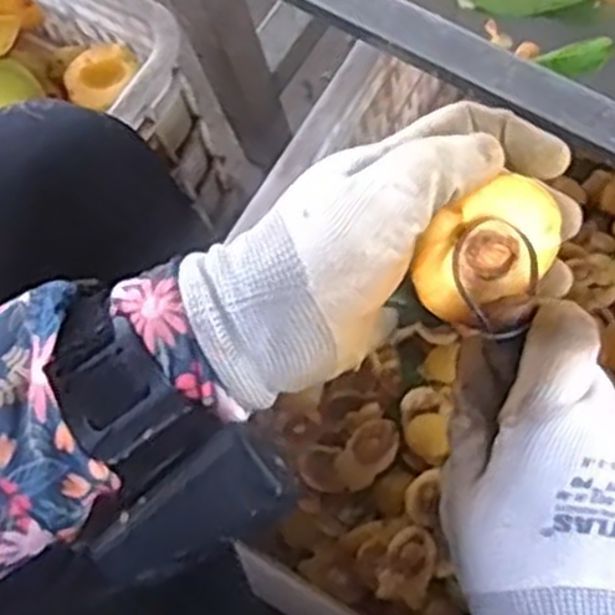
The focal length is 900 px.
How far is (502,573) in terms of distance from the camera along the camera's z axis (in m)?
0.314

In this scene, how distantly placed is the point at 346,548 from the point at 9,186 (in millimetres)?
292

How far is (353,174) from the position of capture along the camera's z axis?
1.016 ft

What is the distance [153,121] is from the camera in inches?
25.54

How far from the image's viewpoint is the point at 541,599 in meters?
0.309

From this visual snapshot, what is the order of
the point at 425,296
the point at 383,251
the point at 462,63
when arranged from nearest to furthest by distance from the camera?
the point at 383,251
the point at 425,296
the point at 462,63

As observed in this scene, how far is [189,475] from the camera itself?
0.316 m

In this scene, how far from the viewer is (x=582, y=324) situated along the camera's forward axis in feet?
1.045

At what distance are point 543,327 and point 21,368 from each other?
7.12 inches

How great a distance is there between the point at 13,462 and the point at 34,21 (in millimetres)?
503

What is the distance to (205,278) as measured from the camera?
311 mm

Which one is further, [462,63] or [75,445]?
[462,63]

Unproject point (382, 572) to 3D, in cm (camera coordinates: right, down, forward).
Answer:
(4.5, 15.3, 54.7)

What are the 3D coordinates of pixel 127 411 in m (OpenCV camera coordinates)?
(-0.059, 0.034, 0.313)

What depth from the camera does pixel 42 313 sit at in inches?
12.54

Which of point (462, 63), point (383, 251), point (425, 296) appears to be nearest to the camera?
point (383, 251)

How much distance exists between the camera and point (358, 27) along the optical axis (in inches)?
16.29

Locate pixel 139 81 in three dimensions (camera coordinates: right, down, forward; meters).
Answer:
(-0.113, -0.153, 0.608)

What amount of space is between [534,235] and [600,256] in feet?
1.343

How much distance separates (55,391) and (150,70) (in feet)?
1.173

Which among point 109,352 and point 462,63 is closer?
point 109,352

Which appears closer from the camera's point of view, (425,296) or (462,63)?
(425,296)

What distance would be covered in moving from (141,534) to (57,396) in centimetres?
5.6
